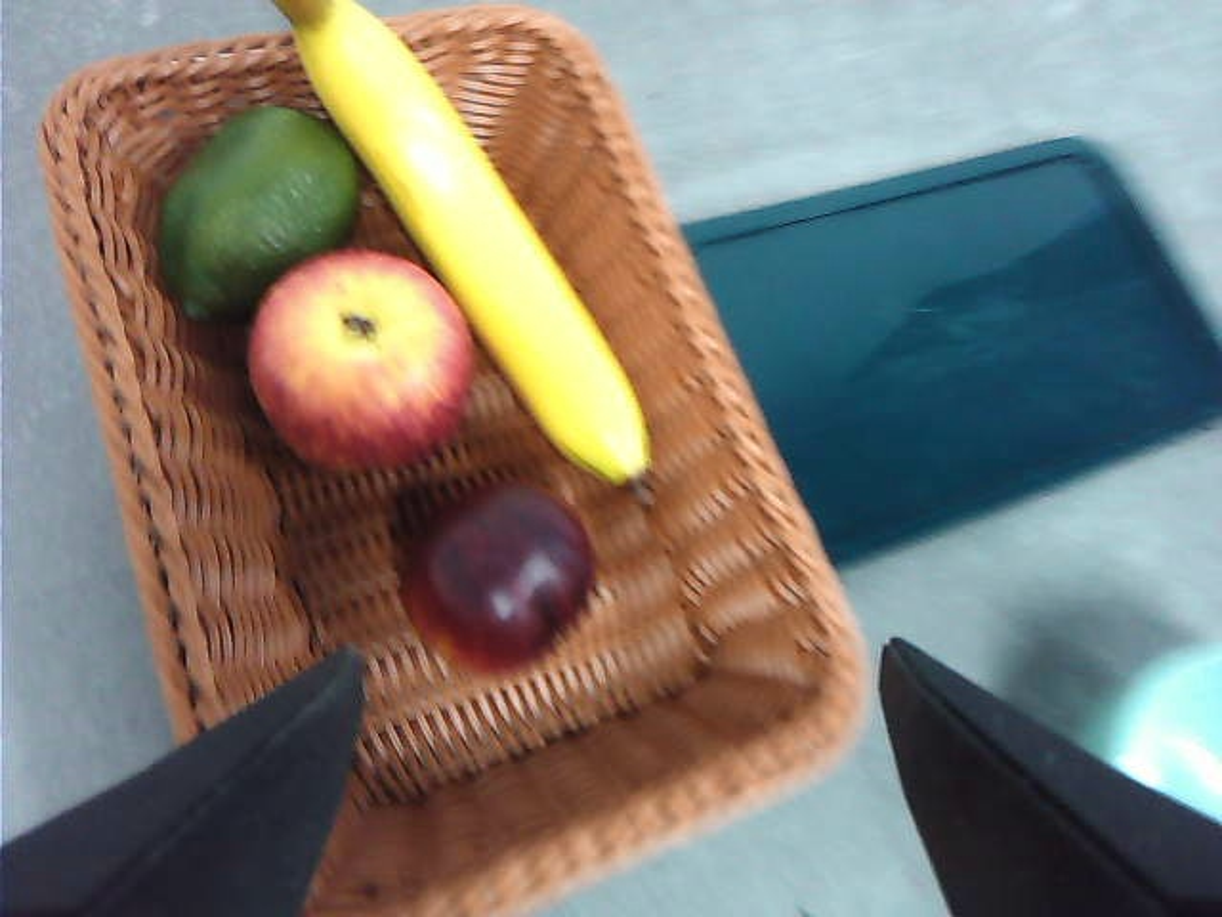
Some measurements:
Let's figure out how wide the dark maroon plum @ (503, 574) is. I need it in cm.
Around 5.7 centimeters, I'd say.
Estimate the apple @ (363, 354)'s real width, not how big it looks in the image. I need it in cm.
Around 6.8 centimeters across.
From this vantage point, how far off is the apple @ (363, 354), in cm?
Somewhere near 25.9 centimeters.
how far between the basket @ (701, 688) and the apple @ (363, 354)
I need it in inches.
Approximately 6.3 inches.
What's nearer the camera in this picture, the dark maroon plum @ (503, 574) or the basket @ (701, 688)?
The closer one is the dark maroon plum.
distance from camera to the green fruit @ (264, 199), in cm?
The camera is 28.4 centimeters from the green fruit @ (264, 199).
